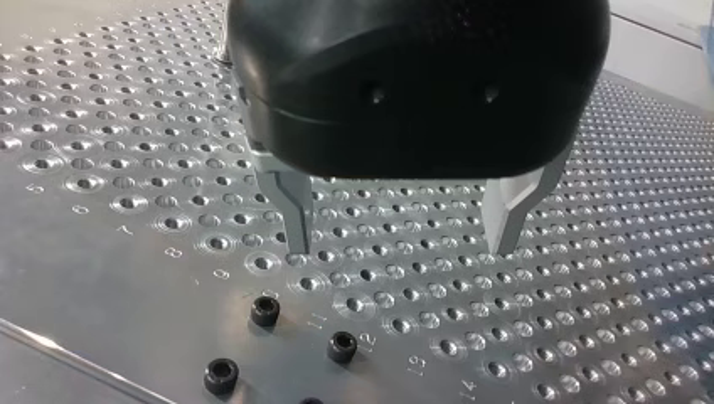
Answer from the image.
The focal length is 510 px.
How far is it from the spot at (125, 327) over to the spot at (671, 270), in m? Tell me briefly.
From the spot at (125, 327) to the spot at (671, 270) it is 0.295 m.
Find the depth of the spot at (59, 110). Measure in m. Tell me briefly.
The distance from the camera to the spot at (59, 110) is 0.245 m.
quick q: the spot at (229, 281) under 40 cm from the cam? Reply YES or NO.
YES
